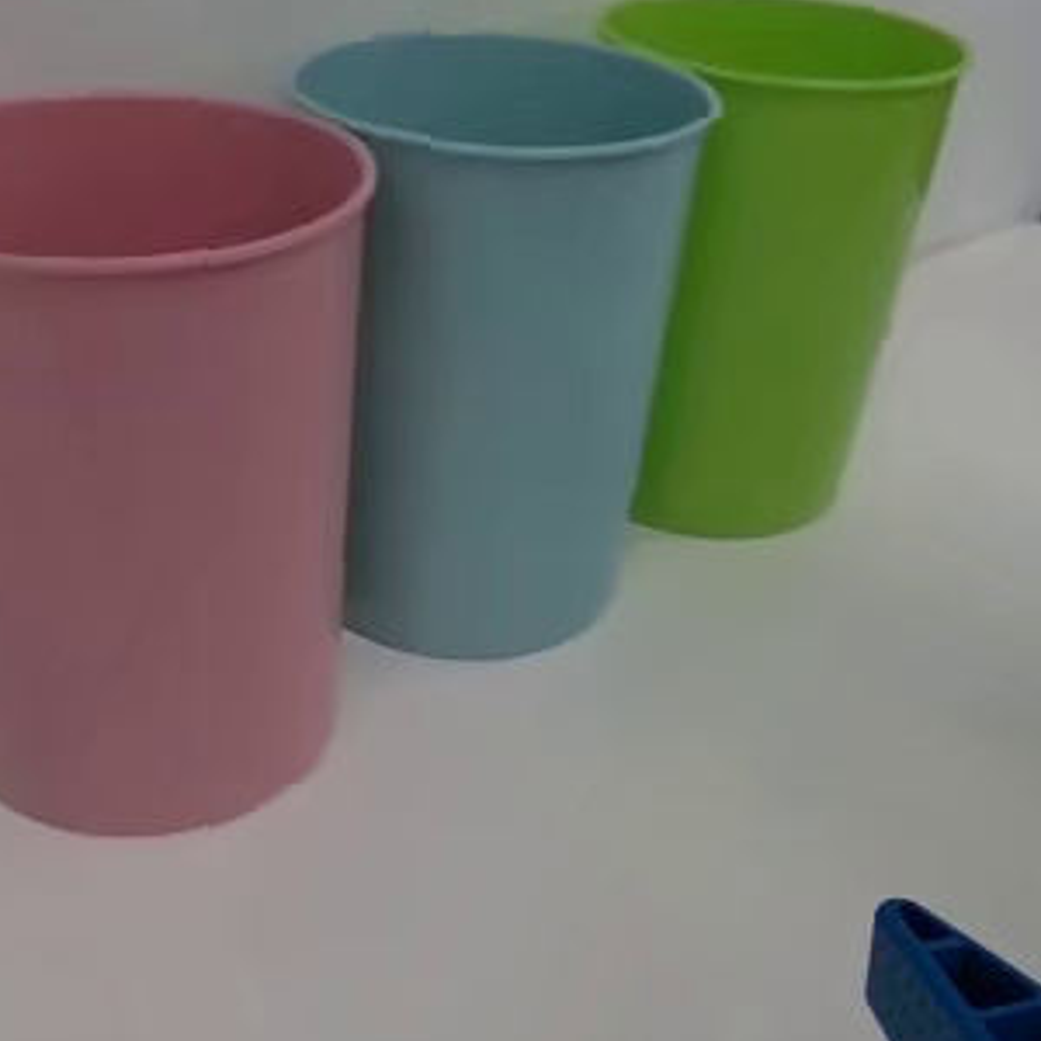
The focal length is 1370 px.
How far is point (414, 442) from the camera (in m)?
0.53
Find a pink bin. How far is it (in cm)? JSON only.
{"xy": [123, 397], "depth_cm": 38.8}
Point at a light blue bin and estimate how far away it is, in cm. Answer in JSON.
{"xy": [522, 251], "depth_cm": 47.6}
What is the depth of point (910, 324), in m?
0.88
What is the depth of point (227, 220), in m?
0.51
